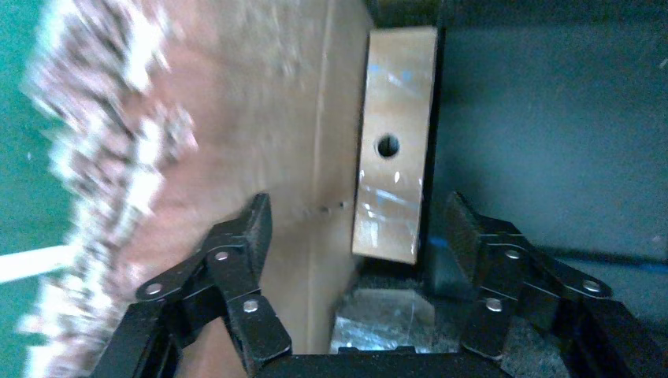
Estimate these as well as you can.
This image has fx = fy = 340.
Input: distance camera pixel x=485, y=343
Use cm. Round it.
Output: 8 cm
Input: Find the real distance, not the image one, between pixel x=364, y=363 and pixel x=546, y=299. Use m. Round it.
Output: 0.07 m
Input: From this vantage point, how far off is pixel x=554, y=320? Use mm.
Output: 104 mm
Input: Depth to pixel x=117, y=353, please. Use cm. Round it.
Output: 8 cm
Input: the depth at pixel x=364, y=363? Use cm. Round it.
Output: 7 cm
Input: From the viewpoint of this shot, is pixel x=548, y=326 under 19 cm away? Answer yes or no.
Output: yes
